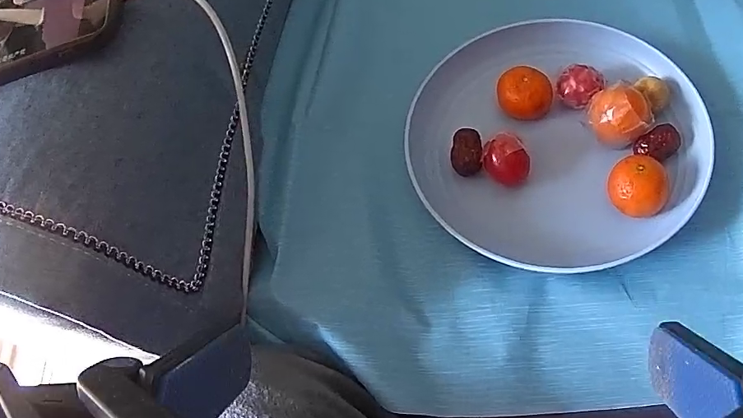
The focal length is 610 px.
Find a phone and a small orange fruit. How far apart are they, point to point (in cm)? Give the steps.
Phone: at (62, 16), depth ≈ 29.6 cm
Small orange fruit: at (619, 113), depth ≈ 37.3 cm
Gap in the image plane ≈ 33.7 cm
Depth gap = 37.3 - 29.6 = 7.7 cm
Total distance = √(gap in the image plane² + depth gap²) = √(33.7² + 7.7²) = 34.6 cm
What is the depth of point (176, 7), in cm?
34.1
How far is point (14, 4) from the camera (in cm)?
30.6
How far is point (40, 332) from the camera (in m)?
0.274
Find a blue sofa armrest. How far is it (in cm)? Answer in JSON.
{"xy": [85, 195], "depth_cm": 26.9}
